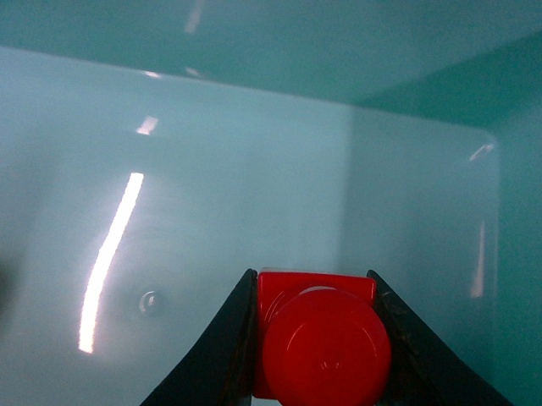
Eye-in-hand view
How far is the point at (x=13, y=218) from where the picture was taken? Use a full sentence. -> The depth of the point at (x=13, y=218) is 14.4 cm.
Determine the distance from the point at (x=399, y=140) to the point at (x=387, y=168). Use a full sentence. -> The 3D distance between the point at (x=399, y=140) and the point at (x=387, y=168) comes to 1.5 cm.
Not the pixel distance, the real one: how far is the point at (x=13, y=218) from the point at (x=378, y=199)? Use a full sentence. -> Measured point to point, the point at (x=13, y=218) and the point at (x=378, y=199) are 15.8 cm apart.
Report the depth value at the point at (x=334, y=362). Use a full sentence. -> The point at (x=334, y=362) has a depth from the camera of 6.6 cm.
